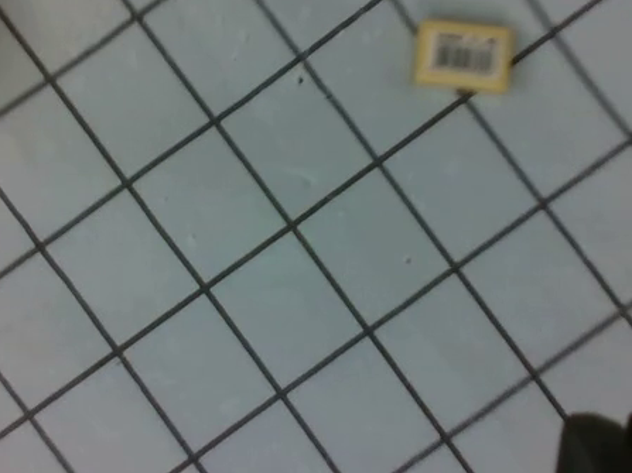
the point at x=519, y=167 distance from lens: 331 millimeters
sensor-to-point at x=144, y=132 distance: 323 millimeters
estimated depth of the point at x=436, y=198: 329 millimeters
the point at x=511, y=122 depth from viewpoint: 331 millimeters
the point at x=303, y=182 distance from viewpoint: 326 millimeters
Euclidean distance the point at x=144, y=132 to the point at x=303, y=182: 63 millimeters
